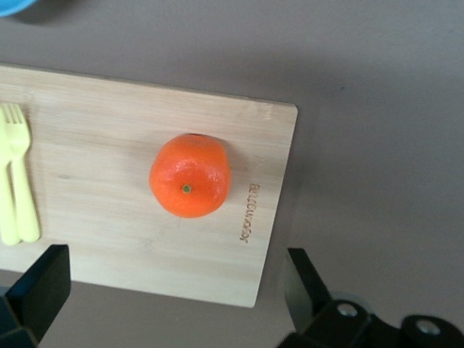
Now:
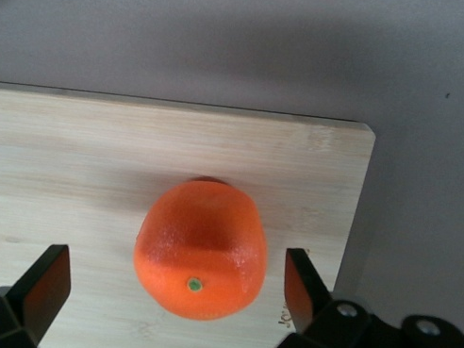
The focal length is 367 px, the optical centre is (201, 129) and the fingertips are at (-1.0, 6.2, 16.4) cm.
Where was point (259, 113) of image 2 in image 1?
[228, 95]
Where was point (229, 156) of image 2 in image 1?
[209, 120]
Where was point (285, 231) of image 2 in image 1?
[243, 172]
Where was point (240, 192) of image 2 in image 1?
[215, 143]
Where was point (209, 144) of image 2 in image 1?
[197, 113]
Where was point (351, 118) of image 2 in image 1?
[285, 100]
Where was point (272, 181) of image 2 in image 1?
[235, 138]
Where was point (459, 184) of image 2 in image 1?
[353, 143]
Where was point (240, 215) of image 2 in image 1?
[214, 152]
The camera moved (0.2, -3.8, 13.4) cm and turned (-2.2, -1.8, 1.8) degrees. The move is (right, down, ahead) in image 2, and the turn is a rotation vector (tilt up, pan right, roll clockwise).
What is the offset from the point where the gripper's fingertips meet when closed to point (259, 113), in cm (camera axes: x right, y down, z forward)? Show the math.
Same point in image 1: (228, 95)
Lens distortion: small
Corrected for the turn = (228, 95) rotated by (2.2, 1.8, -1.8) degrees = (238, 80)
Parallax in y = 80 − 113 = -33 px
Pixels from centre = 80 − 129 = -49 px
Depth = (focal length × move down − pixels from centre × move ahead) ÷ parallax = (367 × (-3.8) − (-49) × 13.4) ÷ (-33) = (-1394.6 − (-656.6)) ÷ (-33) = -738 ÷ (-33) = 22.4 cm
Right of the camera = (x − centre x) × depth ÷ focal length = (259 − 201) × 22.4 ÷ 367 = 3.5 cm
Down from the camera = (y − centre y) × depth ÷ focal length = (113 − 129) × 22.4 ÷ 367 = -1.0 cm
From the fingertips = (right, down, depth) − fingertips = (3.5, -1.0, 22.4) − (-1.0, 6.2, 16.4) = (4.5, -7.2, 6.0) cm
Between the fingers? no
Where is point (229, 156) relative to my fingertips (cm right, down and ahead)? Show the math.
Same point in image 1: (209, 120)
Lens distortion: small
Corrected for the turn = (209, 120) rotated by (2.2, 1.8, -1.8) degrees = (220, 105)
Parallax in y = 105 − 156 = -51 px
Pixels from centre = 105 − 129 = -24 px
Depth = (focal length × move down − pixels from centre × move ahead) ÷ parallax = (367 × (-3.8) − (-24) × 13.4) ÷ (-51) = (-1394.6 − (-321.6)) ÷ (-51) = -1073 ÷ (-51) = 21.0 cm
Right of the camera = (x − centre x) × depth ÷ focal length = (229 − 201) × 21.0 ÷ 367 = 1.6 cm
Down from the camera = (y − centre y) × depth ÷ focal length = (156 − 129) × 21.0 ÷ 367 = 1.5 cm
From the fingertips = (right, down, depth) − fingertips = (1.6, 1.5, 21.0) − (-1.0, 6.2, 16.4) = (2.6, -4.7, 4.6) cm
Between the fingers? no
